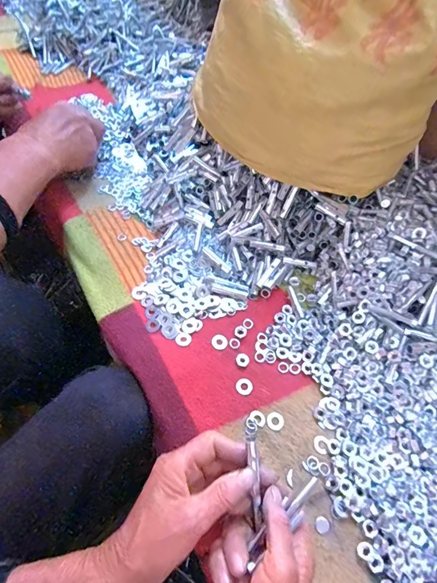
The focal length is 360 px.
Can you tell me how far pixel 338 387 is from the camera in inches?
14.84

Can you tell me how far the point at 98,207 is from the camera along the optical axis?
52.2cm

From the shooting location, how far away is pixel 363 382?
37.3 centimetres

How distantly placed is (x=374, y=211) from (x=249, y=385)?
259 millimetres

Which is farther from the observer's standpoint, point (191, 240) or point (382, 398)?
point (191, 240)

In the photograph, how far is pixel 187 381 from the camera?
1.246 ft

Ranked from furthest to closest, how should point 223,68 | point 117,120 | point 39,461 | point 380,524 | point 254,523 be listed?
point 117,120, point 223,68, point 39,461, point 380,524, point 254,523

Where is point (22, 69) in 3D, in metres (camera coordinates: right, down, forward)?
(-0.380, -0.430, 0.696)

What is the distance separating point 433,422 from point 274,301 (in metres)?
0.201

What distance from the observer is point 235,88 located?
41.6 centimetres

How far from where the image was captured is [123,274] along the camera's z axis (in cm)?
45.7

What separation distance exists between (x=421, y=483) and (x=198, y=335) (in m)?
0.255

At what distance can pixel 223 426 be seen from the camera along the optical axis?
359mm

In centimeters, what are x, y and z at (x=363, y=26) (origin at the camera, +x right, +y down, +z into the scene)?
(13.4, -24.6, 33.3)

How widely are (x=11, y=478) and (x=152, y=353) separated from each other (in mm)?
174

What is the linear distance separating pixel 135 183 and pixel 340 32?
1.083 ft

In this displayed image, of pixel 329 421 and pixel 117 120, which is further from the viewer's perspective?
pixel 117 120

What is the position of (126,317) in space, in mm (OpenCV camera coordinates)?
(-109, 30, 428)

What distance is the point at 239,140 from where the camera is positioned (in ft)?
1.458

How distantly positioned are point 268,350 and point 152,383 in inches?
5.25

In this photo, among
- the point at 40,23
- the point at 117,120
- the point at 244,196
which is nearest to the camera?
the point at 244,196

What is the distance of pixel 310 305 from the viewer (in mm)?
433

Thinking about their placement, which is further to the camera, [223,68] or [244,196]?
[244,196]
